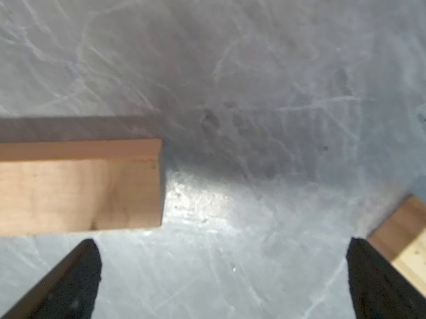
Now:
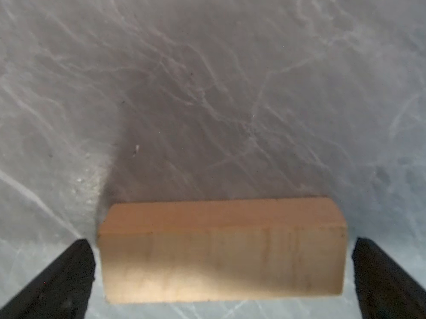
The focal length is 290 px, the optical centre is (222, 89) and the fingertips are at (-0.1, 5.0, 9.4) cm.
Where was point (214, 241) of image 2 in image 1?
[26, 173]
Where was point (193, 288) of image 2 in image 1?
[9, 222]
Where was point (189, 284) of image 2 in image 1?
[5, 218]
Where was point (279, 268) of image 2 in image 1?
[96, 200]
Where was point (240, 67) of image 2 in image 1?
[60, 6]
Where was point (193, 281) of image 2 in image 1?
[9, 216]
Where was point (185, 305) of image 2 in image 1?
[27, 249]
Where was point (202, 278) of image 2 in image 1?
[18, 212]
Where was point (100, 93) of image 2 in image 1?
out of view
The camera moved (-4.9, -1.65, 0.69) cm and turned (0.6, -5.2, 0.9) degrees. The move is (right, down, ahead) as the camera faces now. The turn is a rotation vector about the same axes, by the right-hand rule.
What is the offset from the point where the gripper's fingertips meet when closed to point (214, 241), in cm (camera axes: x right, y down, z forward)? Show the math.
Same point in image 1: (26, 173)
Lens distortion: small
With the camera's turn undone = (26, 173) rotated by (-0.6, 5.2, -0.9) degrees = (63, 174)
Shift in x = 63 - 214 = -151 px
Pixels from centre = 63 - 222 = -159 px
Depth = (focal length · move right - pixels from centre · move ahead) / shift = (290 · (-4.9) - (-159) · 0.69) / (-151) = (-1421 - (-109.71)) / (-151) = -1311.29 / (-151) = 8.7 cm
Right of the camera ≈ -0.2 cm
Down from the camera ≈ 4.3 cm
From the fingertips = (right, down, depth) - fingertips = (-0.2, 4.3, 8.7) - (-0.1, 5.0, 9.4) = (-0.1, -0.7, -0.7) cm
Between the fingers? maybe
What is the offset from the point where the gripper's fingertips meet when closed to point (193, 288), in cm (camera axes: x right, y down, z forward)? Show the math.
Same point in image 1: (9, 222)
Lens distortion: small
With the camera's turn undone = (9, 222) rotated by (-0.6, 5.2, -0.9) degrees = (48, 221)
Shift in x = 48 - 193 = -145 px
Pixels from centre = 48 - 222 = -174 px
Depth = (focal length · move right - pixels from centre · move ahead) / shift = (290 · (-4.9) - (-174) · 0.69) / (-145) = (-1421 - (-120.06)) / (-145) = -1300.94 / (-145) = 9.0 cm
Right of the camera ≈ -0.9 cm
Down from the camera ≈ 5.8 cm
From the fingertips = (right, down, depth) - fingertips = (-0.9, 5.8, 9.0) - (-0.1, 5.0, 9.4) = (-0.8, 0.8, -0.4) cm
Between the fingers? yes
